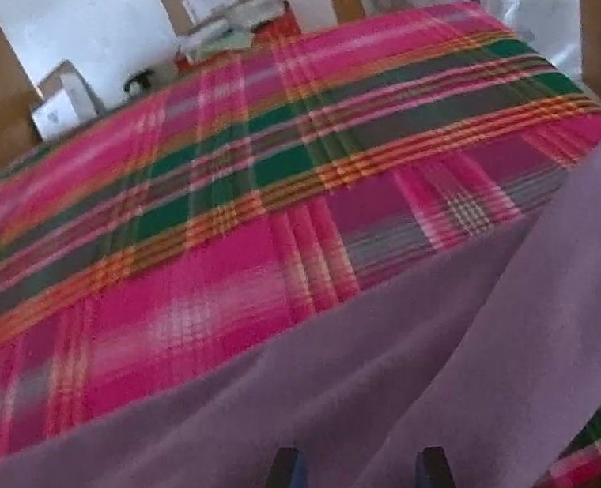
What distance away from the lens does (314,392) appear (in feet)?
0.52

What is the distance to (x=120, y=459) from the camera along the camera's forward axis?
6.59 inches

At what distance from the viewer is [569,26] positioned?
5.144 feet

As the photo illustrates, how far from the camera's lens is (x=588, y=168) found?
0.18 metres

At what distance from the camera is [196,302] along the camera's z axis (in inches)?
9.05

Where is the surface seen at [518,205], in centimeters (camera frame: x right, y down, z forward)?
(9.8, -2.0, 20.7)

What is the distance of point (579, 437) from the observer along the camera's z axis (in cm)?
12.6

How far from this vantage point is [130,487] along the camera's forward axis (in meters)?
0.15

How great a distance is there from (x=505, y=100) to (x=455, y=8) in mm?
238

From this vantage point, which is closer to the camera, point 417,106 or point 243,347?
point 243,347

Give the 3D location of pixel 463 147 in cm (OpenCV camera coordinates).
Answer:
(8.7, -5.5, 25.4)

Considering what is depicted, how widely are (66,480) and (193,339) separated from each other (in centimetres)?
8.5

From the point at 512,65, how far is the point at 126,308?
0.996 ft

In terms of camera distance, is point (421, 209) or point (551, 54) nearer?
point (421, 209)

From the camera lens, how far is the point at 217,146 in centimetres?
35.1

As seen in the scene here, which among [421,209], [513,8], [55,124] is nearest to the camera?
[421,209]

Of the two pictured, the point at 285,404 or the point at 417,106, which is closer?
the point at 285,404

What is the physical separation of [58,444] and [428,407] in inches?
6.12

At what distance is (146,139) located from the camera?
42.0cm

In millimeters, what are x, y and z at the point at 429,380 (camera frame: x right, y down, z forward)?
(41, 44, 148)

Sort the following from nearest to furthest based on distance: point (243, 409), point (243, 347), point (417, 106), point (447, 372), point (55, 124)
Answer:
1. point (447, 372)
2. point (243, 409)
3. point (243, 347)
4. point (417, 106)
5. point (55, 124)

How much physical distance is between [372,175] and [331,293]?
3.25 inches

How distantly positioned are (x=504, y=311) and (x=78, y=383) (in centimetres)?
19.9
